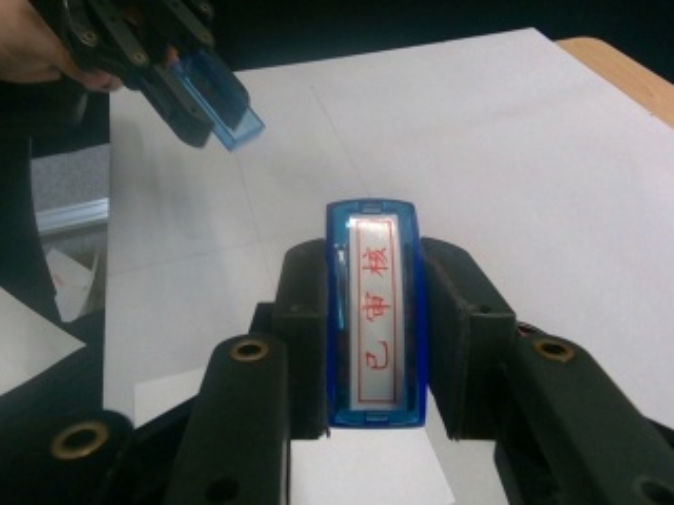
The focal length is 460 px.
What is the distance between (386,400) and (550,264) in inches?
10.56

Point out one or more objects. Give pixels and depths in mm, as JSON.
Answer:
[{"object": "blue rectangular stamp", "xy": [375, 316], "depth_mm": 91}]

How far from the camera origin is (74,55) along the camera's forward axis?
0.215 meters

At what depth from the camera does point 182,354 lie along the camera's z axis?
272mm

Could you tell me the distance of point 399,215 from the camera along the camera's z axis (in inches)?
3.98

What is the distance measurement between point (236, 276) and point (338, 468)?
14.0cm

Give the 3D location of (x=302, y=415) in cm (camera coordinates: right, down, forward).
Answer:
(-0.6, 2.8, 7.8)

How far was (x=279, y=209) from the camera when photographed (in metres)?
0.353

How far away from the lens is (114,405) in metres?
0.251

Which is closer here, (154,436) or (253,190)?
(154,436)

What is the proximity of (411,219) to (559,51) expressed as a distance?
20.60 inches

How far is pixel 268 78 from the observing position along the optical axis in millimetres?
481

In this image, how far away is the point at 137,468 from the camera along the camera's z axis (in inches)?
2.37

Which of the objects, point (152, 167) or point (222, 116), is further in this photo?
point (152, 167)

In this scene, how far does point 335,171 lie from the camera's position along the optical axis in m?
0.383

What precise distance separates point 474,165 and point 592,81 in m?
0.202

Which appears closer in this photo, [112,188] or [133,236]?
[133,236]

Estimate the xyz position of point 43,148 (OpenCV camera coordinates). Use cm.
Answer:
(-87.0, -30.9, 133.7)
